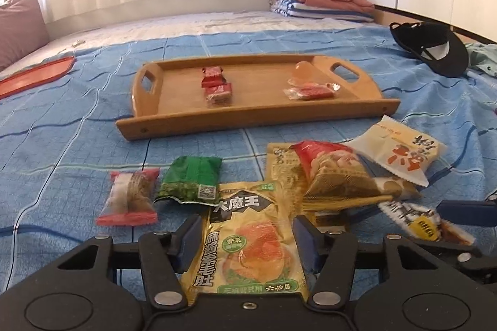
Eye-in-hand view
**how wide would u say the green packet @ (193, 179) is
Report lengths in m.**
It's about 0.047 metres across.

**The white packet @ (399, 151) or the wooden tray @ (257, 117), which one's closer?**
The white packet.

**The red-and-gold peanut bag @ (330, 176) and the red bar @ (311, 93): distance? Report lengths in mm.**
About 223 millimetres, straight-line.

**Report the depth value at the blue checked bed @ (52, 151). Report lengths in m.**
Roughly 0.266 metres.

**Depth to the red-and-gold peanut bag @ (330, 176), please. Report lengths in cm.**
Depth: 18.3 centimetres.

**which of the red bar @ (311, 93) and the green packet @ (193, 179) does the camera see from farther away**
That's the red bar.

